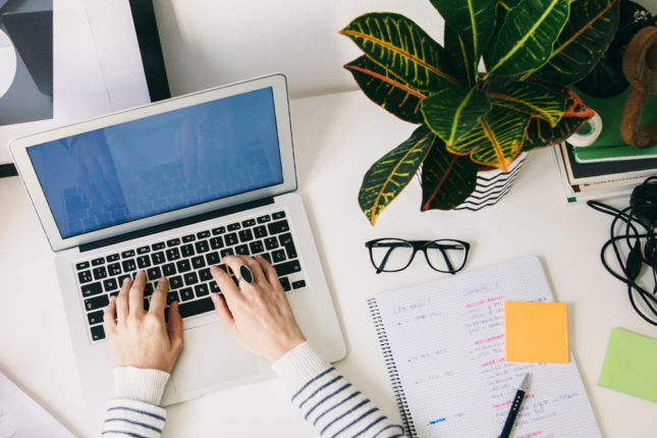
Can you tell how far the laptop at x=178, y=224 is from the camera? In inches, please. 35.8 inches
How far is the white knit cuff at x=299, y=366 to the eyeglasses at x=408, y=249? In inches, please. 8.1 inches
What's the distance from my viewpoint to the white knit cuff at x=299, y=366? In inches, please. 33.2 inches
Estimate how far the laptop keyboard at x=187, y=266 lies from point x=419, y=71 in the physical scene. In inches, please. 15.1 inches
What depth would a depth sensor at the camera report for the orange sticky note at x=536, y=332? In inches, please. 34.3 inches
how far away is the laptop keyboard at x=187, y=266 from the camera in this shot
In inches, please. 35.3 inches
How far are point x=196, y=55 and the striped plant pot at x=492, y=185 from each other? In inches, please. 16.0 inches
